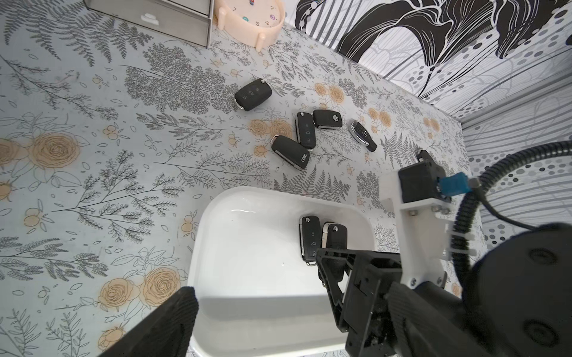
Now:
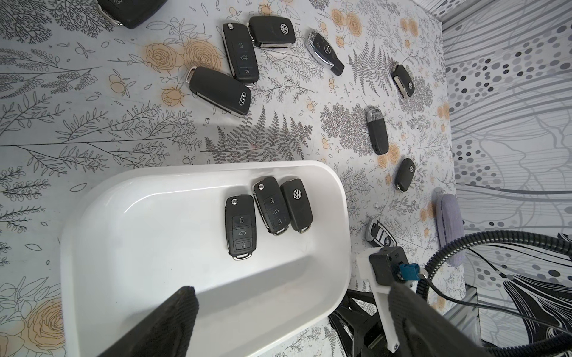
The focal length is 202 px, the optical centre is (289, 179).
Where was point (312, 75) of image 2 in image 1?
[352, 149]
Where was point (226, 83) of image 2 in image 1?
[294, 146]
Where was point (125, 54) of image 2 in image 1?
[240, 123]
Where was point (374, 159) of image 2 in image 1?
hidden
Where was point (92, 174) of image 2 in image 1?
[206, 190]
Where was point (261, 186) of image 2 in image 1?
[309, 222]
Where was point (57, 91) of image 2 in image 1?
[202, 139]
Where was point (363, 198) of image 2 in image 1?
hidden
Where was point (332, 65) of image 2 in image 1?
[367, 144]
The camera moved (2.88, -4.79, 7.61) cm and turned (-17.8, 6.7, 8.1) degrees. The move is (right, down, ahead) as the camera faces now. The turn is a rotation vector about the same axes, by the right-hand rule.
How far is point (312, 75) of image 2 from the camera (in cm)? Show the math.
In image 1: (352, 149)
Lens distortion: small, but non-square pixels can throw off triangulation
Depth by eye ≈ 31.7 cm
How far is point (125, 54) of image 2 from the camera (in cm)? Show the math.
In image 1: (240, 123)
Lens distortion: small, but non-square pixels can throw off triangulation
Depth by eye ≈ 19.8 cm
